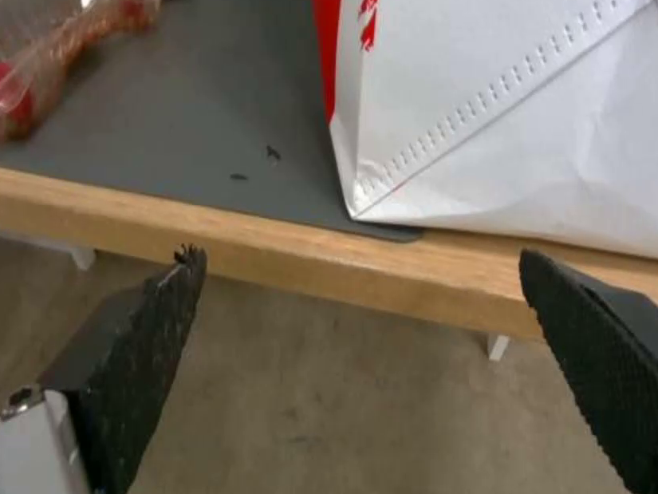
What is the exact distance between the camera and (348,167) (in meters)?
0.209

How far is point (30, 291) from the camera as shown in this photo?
3.797ft

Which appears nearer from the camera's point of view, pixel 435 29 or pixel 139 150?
pixel 435 29

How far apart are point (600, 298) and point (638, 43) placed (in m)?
0.102

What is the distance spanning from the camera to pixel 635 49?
0.148m

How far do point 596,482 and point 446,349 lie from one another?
0.421 m

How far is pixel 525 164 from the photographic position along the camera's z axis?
0.573 ft

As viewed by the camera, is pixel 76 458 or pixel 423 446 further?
pixel 423 446

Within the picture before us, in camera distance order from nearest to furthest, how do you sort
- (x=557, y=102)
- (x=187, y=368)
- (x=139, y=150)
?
(x=557, y=102) < (x=139, y=150) < (x=187, y=368)

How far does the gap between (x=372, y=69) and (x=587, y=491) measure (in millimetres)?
1048

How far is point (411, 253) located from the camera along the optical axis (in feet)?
0.661

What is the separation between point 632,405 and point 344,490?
888 mm

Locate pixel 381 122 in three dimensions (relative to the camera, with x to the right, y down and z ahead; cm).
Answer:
(2.5, -4.5, 18.7)

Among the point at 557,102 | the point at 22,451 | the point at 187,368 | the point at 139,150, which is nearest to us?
the point at 22,451

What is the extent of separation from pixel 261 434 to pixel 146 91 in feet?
2.571

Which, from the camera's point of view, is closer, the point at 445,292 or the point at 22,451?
the point at 22,451

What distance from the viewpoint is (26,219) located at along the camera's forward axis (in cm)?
22.7

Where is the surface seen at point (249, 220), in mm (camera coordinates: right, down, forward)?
(-44, -11, 214)

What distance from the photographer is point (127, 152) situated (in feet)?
0.801

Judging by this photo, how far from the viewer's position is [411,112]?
0.592 ft

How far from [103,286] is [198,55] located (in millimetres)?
1050

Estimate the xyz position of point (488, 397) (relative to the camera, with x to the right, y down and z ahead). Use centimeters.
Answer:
(42.9, 30.6, 102.5)

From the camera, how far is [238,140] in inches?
10.11
